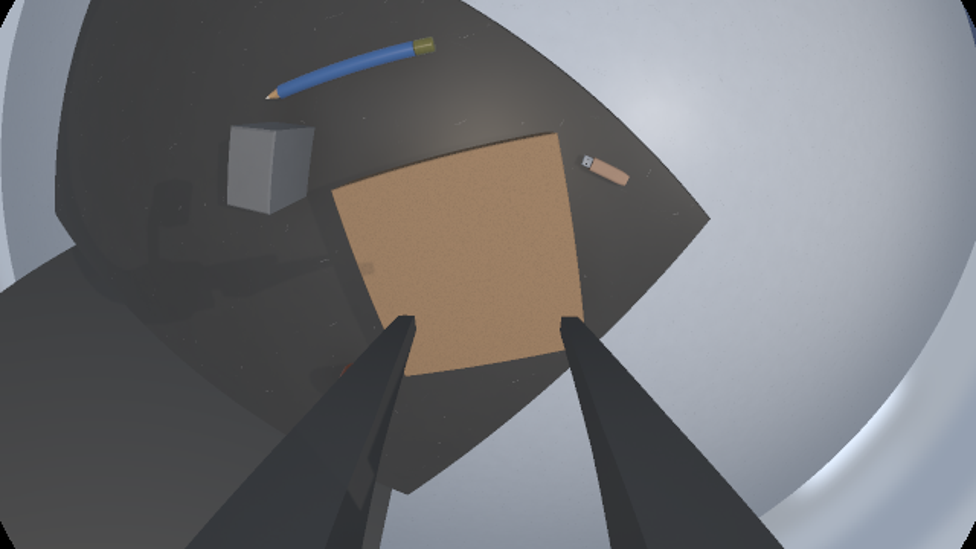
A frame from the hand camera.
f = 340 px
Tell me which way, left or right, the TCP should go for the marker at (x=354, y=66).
Pretty sure it's left.
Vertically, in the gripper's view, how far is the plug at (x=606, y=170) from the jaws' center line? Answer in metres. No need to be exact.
Roughly 0.05 meters up.
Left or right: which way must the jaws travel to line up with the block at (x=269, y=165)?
I'd say left.
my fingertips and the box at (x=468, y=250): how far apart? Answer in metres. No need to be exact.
That's about 0.11 meters.
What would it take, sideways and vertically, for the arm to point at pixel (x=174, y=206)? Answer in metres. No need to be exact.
0.35 meters left and 0.04 meters up.
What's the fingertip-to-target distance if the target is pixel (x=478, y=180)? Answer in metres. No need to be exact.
About 0.11 meters from pixel (x=478, y=180).
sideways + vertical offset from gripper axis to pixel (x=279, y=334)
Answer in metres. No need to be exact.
That's 0.23 meters left and 0.12 meters down.
